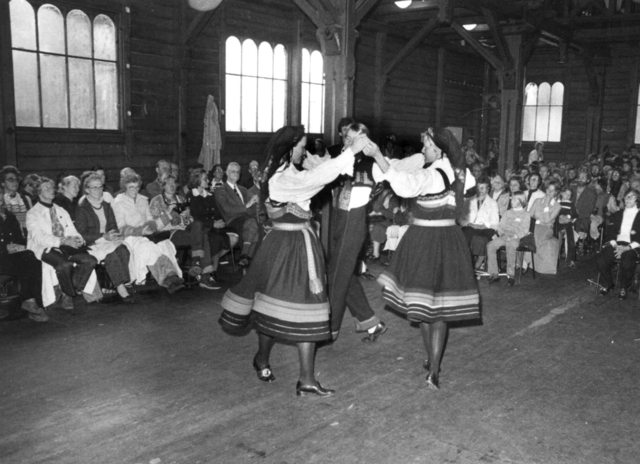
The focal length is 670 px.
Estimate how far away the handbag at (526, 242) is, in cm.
782.0
